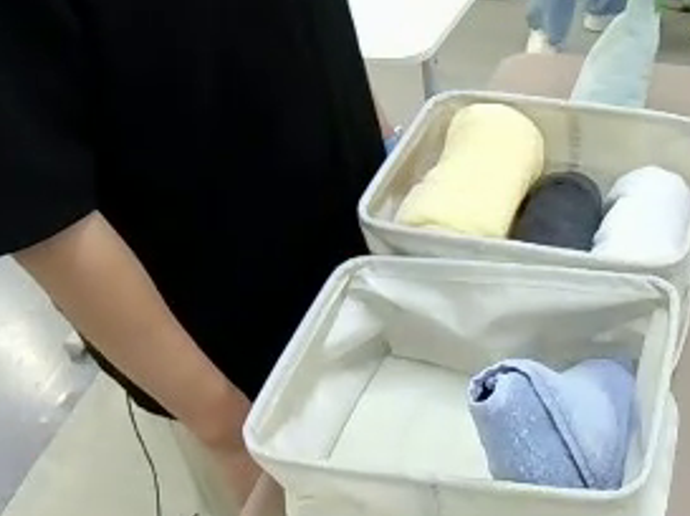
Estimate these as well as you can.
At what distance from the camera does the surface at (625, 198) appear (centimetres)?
80.0 cm
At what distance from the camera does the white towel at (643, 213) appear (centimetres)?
76.4 cm
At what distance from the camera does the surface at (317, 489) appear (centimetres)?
61.5 cm
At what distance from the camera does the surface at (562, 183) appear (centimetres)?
85.0 cm
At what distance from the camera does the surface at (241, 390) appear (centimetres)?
88.3 cm
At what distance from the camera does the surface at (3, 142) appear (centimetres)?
60.5 cm
